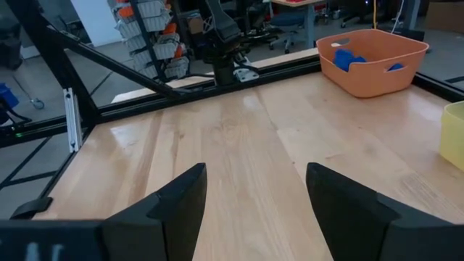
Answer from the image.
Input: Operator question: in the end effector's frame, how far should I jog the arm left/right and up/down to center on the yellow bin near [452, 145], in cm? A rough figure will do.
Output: 26 cm to the right, then 6 cm down
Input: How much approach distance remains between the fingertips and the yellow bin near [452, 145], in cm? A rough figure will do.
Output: 17 cm
